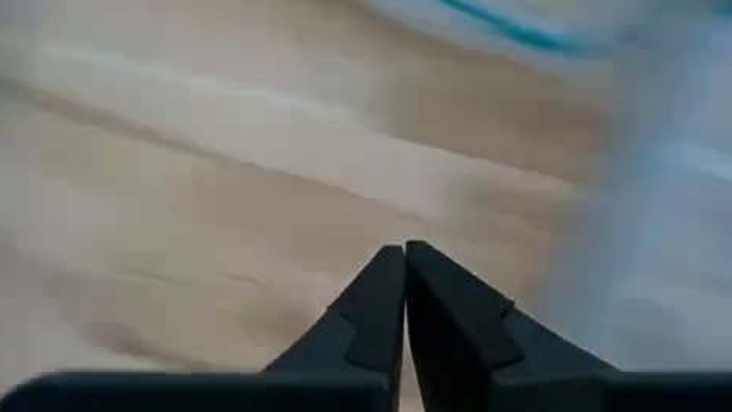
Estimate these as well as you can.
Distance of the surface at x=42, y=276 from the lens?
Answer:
349mm
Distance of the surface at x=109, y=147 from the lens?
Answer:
351mm
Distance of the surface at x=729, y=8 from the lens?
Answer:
243mm
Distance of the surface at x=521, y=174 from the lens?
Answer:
262mm
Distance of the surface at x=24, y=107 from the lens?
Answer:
384mm
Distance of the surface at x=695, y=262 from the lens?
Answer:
231mm
